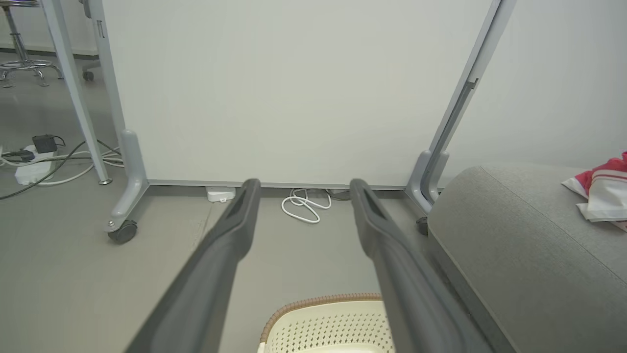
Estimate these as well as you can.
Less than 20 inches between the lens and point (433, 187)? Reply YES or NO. NO.
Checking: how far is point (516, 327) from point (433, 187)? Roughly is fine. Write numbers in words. Twenty-three inches.
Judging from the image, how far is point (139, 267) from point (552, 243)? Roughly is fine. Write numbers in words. Thirty-four inches.
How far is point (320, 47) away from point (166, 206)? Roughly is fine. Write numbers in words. Twenty-six inches.
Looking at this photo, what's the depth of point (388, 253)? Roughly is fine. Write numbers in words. Three inches.
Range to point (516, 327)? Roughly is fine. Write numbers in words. Sixteen inches.
